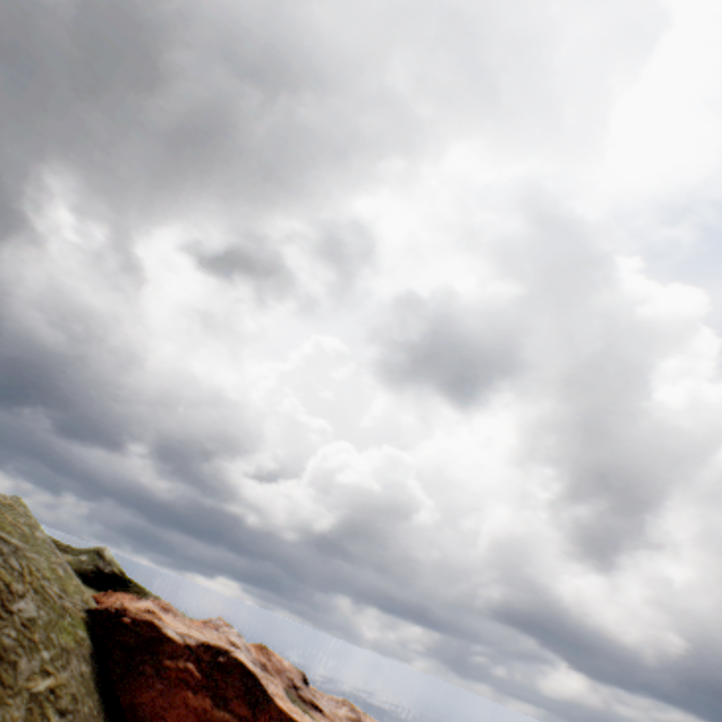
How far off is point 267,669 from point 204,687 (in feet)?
52.0

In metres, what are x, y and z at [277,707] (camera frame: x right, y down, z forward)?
(-5.06, 20.22, 35.14)

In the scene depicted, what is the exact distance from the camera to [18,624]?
99.0 feet

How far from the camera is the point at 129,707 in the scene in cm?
3325

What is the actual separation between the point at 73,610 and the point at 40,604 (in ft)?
10.4

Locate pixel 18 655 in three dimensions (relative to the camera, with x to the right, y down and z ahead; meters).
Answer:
(-16.96, 14.61, 28.60)

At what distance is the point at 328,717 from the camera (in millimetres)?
52556

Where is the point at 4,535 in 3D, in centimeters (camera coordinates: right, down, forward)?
(-2129, 1049, 3481)

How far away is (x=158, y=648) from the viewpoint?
3594 centimetres

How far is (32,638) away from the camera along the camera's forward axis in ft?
99.0

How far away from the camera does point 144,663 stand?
35.2 metres

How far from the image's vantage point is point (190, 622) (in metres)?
46.3

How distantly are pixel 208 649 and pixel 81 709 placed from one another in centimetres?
830

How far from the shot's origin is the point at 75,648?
108 feet

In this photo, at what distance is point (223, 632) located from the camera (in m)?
47.3
